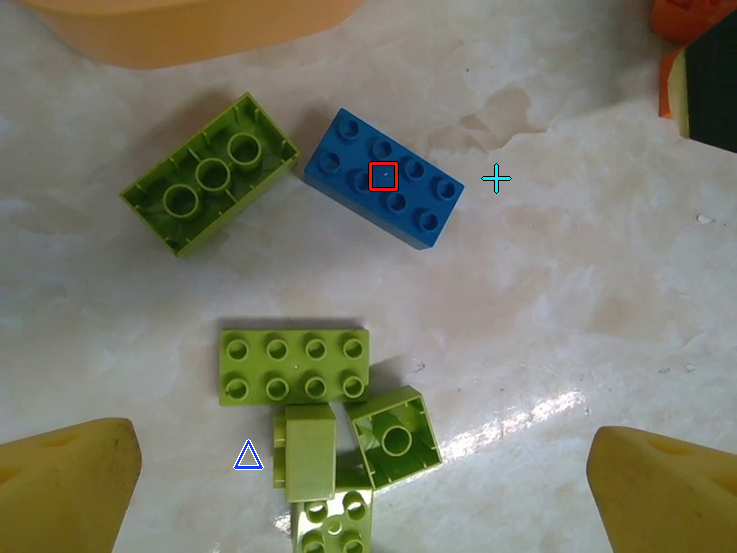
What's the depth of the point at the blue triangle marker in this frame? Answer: approx. 19.8 cm
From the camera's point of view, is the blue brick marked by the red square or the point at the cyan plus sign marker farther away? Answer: the point at the cyan plus sign marker
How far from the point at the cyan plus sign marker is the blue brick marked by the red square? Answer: approx. 6.5 cm
